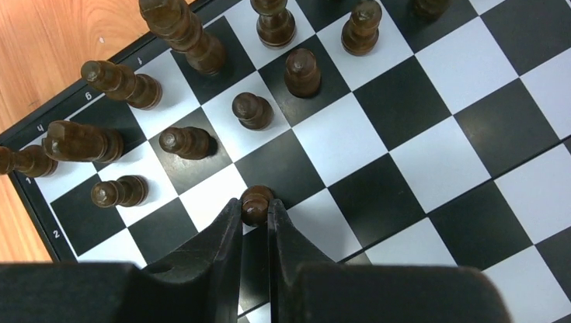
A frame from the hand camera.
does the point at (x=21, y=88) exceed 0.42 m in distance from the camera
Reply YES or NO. NO
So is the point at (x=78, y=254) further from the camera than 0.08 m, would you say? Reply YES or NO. YES
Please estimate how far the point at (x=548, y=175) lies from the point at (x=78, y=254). 0.221 m
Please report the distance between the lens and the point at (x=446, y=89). 0.149 m
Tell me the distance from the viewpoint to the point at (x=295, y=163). 0.154 m
